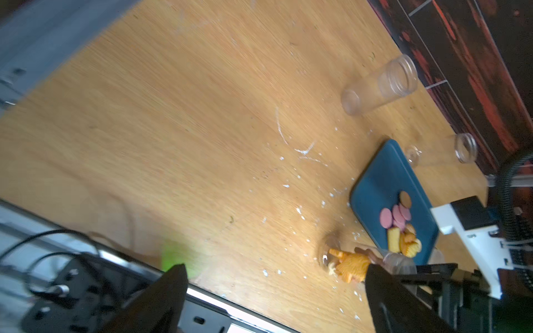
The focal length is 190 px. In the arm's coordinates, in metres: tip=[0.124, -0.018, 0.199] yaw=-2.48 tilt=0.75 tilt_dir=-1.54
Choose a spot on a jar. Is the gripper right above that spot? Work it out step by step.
Jar: pixel (354, 264)
Spot straight below the gripper: (206, 220)
Error right in the picture ≈ 0.197 m
Error up in the picture ≈ -0.061 m
Picture right, in the arm's axes = (cos(yaw), sin(yaw)) = (cos(-2.48), sin(-2.48)) = (-0.789, -0.614)
Picture up, in the arm's axes = (-sin(yaw), cos(yaw)) = (0.614, -0.789)
Move = error right · picture right + error up · picture up = 0.197 · (-0.789, -0.614) + (-0.061) · (0.614, -0.789) = (-0.193, -0.073) m
Goal = tip + move = (0.124, -0.018) + (-0.193, -0.073) = (-0.069, -0.091) m
Distance to move = √((-0.193)² + (-0.073)²) = 0.206 m
Lined up (within 0.02 m)? 0.206 ≥ 0.02, so no
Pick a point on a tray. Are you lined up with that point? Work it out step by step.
Tray: pixel (378, 185)
Spot straight below the gripper: (206, 220)
Error right in the picture ≈ 0.378 m
Error up in the picture ≈ 0.053 m
Picture right, in the arm's axes = (cos(yaw), sin(yaw)) = (cos(-2.48), sin(-2.48)) = (-0.789, -0.614)
Picture up, in the arm's axes = (-sin(yaw), cos(yaw)) = (0.614, -0.789)
Move = error right · picture right + error up · picture up = 0.378 · (-0.789, -0.614) + 0.053 · (0.614, -0.789) = (-0.266, -0.274) m
Goal = tip + move = (0.124, -0.018) + (-0.266, -0.274) = (-0.142, -0.292) m
Distance to move = √((-0.266)² + (-0.274)²) = 0.382 m
Lined up (within 0.02 m)? 0.382 ≥ 0.02, so no
